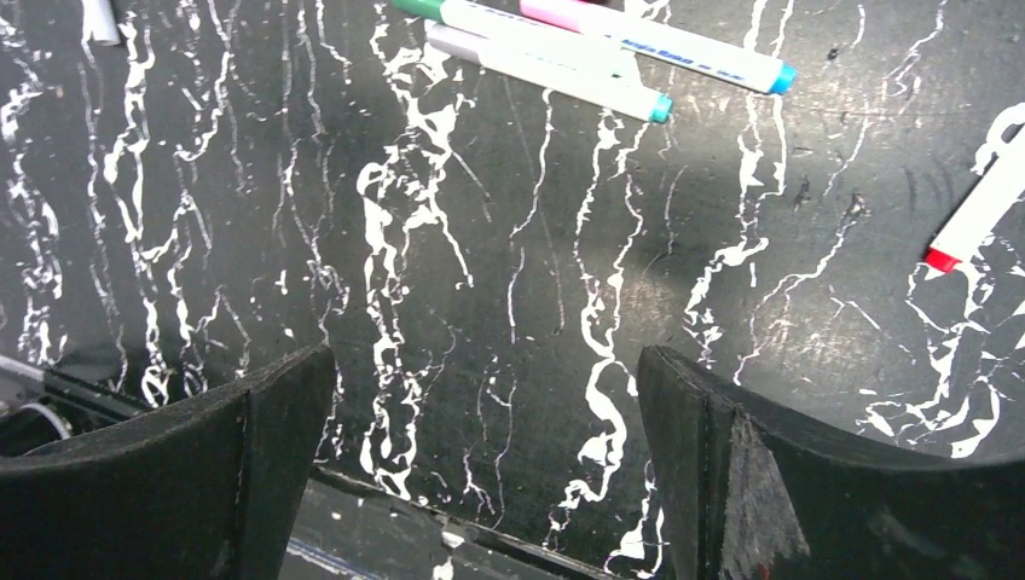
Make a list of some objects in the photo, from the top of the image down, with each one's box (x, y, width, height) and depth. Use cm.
1. white marker pen: [521, 0, 276, 94], 21.4 cm
2. white marker pen: [392, 0, 245, 77], 23.4 cm
3. white marker pen: [425, 22, 247, 101], 23.3 cm
4. white marker pen: [925, 129, 100, 144], 20.4 cm

